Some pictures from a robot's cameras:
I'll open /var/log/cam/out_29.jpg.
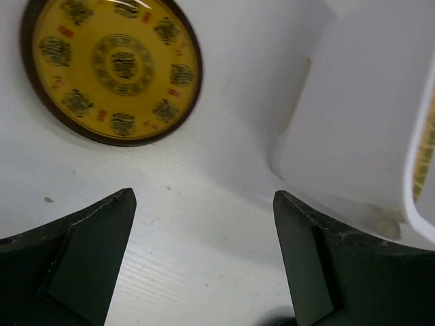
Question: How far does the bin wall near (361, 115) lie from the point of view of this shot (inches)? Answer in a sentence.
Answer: Looking through the camera, the bin wall near (361, 115) is about 9.0 inches away.

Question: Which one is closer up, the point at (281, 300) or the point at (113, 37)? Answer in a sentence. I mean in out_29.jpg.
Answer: Of the point at (281, 300) and the point at (113, 37), the shallower in depth is the point at (113, 37).

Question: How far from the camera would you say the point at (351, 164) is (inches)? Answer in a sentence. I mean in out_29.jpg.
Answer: As far as I can tell, the point at (351, 164) is 8.7 inches from the camera.

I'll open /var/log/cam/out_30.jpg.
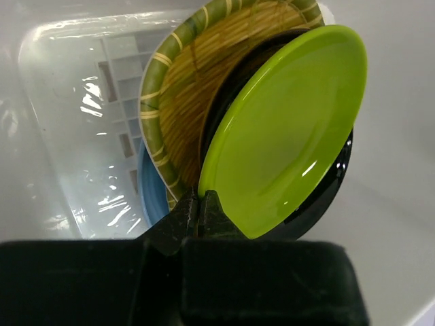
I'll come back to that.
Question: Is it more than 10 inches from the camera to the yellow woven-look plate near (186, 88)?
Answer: nope

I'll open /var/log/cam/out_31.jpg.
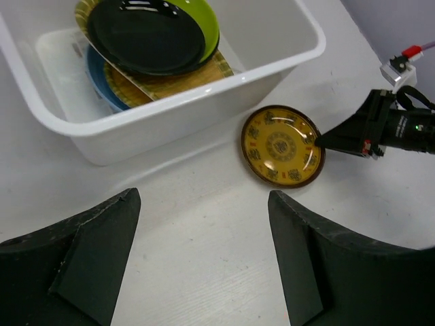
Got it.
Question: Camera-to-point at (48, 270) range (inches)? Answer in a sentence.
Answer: Seen from the camera, the point at (48, 270) lies at a depth of 2.8 inches.

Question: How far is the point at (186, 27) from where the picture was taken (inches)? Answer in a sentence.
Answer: In camera coordinates, the point at (186, 27) has a depth of 14.6 inches.

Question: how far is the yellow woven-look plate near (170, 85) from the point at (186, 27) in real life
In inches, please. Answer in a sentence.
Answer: In the real scene, the point at (186, 27) and the yellow woven-look plate near (170, 85) are separated by 3.6 inches, point to point.

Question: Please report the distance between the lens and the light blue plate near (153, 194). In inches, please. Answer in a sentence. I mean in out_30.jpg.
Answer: The light blue plate near (153, 194) appears at a camera distance of 7.4 inches.

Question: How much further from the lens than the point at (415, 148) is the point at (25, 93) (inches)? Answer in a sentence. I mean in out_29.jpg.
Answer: The depth of the point at (25, 93) exceeds that of the point at (415, 148) by 1.1 inches.

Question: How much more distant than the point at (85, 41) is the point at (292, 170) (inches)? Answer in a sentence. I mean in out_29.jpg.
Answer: The depth gap between the point at (85, 41) and the farther point at (292, 170) is 2.7 inches.

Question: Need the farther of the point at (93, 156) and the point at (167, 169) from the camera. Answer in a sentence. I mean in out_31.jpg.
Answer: Seen from the camera, of the point at (93, 156) and the point at (167, 169) the further one is the point at (167, 169).

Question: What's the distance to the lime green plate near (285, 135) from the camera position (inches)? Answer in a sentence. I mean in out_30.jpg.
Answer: The lime green plate near (285, 135) lies at roughly 7.8 inches from the camera.

